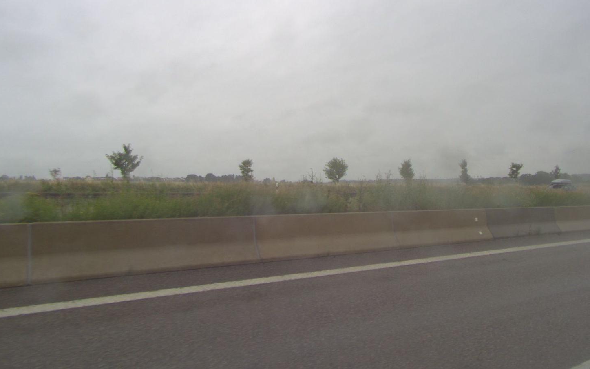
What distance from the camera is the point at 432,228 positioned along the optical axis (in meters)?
9.92

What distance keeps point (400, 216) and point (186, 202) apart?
4.96 metres

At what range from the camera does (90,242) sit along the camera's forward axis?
19.3 ft

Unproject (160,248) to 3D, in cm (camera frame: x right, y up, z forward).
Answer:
(-218, -98, 640)

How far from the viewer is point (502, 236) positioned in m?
11.1

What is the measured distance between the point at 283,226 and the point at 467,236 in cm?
537

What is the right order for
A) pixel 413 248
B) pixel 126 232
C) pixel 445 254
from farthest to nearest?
pixel 413 248, pixel 445 254, pixel 126 232

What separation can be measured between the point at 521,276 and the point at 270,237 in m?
4.19

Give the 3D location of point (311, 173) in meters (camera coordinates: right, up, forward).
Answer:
(0.39, 0.26, 9.56)

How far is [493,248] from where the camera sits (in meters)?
9.12

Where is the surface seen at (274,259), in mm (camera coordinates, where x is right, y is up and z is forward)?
(-381, -1318, 7351)

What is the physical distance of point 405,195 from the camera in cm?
1054

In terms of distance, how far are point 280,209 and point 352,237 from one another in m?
1.69

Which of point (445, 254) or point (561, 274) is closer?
point (561, 274)

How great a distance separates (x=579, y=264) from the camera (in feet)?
24.7

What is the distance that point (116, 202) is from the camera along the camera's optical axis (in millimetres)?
6420

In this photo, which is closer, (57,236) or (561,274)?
(57,236)

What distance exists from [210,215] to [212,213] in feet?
0.63

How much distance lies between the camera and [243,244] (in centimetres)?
719

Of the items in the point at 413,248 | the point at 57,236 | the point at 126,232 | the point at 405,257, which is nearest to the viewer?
the point at 57,236

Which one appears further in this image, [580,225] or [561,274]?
[580,225]

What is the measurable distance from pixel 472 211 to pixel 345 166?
101 ft

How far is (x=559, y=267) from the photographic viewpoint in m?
7.11
